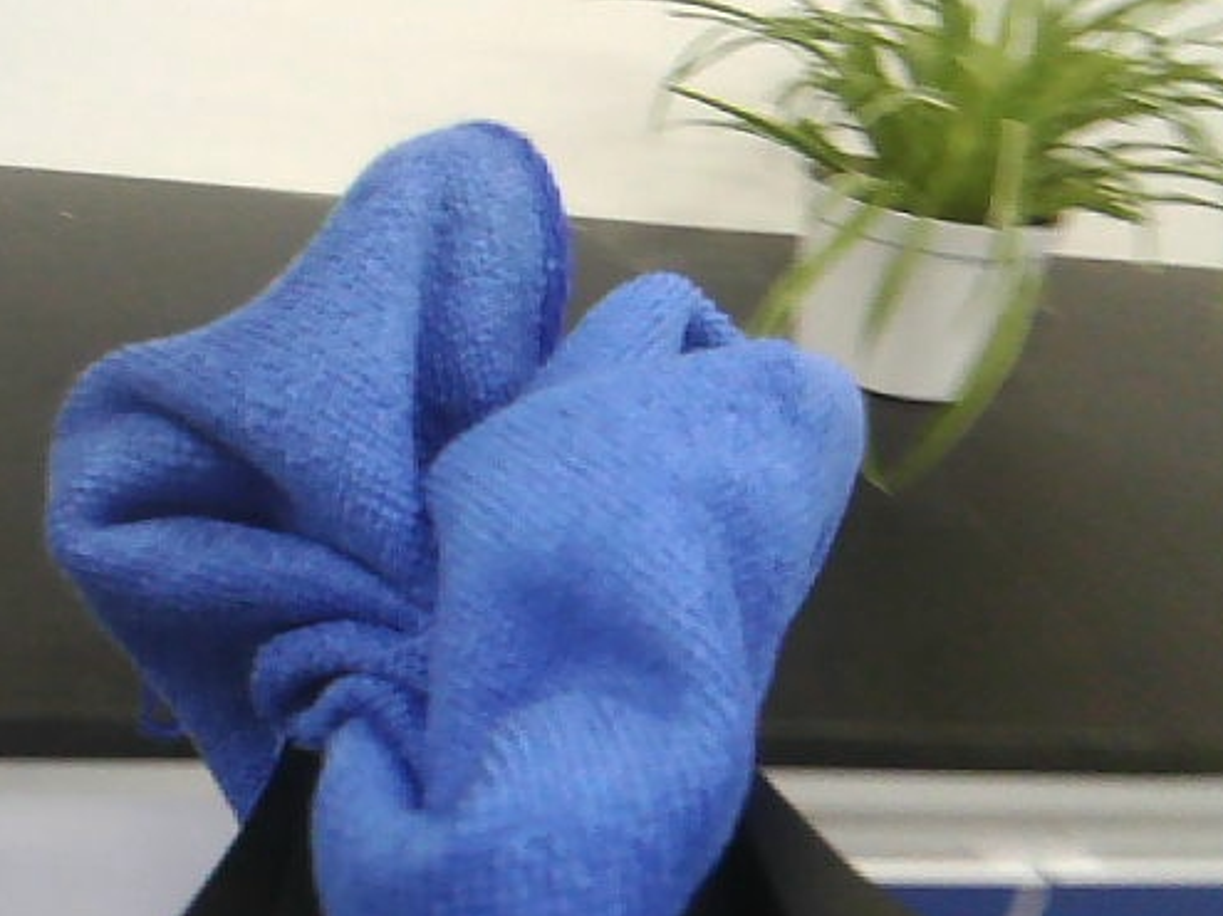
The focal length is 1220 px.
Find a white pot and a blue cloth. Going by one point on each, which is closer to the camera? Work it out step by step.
White pot: pixel (912, 318), depth ≈ 82.9 cm
Blue cloth: pixel (459, 610), depth ≈ 9.1 cm
Comparison: 9.1 < 82.9
Answer: blue cloth
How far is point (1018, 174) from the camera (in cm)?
75.8
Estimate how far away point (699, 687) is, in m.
0.09
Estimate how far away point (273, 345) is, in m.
0.10
